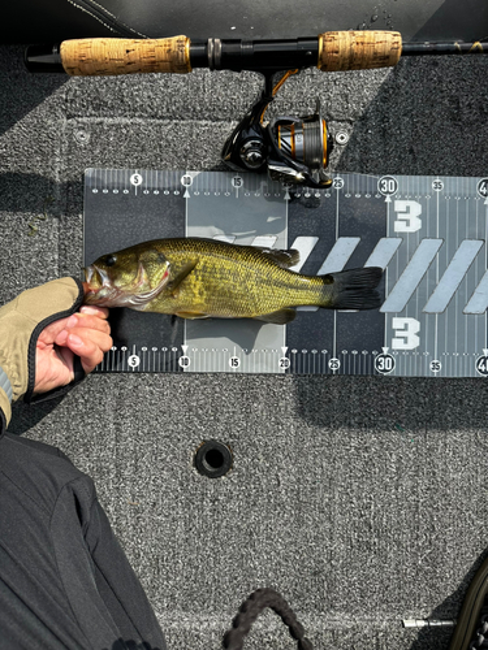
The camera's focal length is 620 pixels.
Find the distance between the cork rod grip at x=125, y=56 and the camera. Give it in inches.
22.0 inches.
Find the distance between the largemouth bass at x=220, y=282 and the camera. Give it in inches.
25.3 inches.
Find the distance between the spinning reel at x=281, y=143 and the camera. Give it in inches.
24.7 inches.
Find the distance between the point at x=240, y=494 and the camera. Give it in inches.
27.4 inches.
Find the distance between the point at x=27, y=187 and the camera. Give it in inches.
27.4 inches.
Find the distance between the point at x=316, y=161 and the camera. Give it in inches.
24.9 inches.
